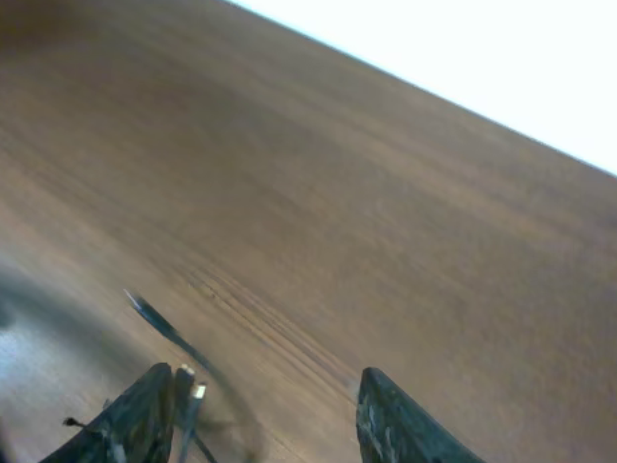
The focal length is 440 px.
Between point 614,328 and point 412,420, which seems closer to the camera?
point 412,420

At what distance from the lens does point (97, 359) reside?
0.463m

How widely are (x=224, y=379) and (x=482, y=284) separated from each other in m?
0.306

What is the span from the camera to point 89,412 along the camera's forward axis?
439mm

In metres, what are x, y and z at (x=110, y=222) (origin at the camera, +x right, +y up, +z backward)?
(-0.253, 0.011, -0.534)

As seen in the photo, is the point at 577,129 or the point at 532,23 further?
the point at 577,129

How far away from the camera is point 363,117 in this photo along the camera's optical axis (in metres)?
0.610

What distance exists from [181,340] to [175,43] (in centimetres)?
46.9

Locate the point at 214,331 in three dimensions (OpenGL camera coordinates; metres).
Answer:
(-0.105, -0.111, -0.479)

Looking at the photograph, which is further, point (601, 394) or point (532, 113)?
point (532, 113)

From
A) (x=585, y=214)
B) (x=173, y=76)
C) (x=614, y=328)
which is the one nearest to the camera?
(x=614, y=328)

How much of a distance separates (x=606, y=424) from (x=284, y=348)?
324 mm

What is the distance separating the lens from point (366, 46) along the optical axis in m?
0.633

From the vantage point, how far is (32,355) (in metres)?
0.462

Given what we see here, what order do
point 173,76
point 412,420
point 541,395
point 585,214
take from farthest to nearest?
1. point 173,76
2. point 585,214
3. point 541,395
4. point 412,420

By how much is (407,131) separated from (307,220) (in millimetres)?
191

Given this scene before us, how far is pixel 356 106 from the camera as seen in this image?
0.618 m

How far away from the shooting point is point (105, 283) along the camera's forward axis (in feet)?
1.639

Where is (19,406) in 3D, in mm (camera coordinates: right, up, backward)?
(-311, -188, -439)

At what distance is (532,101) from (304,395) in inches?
17.60

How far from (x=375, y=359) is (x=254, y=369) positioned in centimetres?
12.9

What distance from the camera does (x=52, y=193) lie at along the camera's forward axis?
551 millimetres

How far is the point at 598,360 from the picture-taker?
1.569 feet
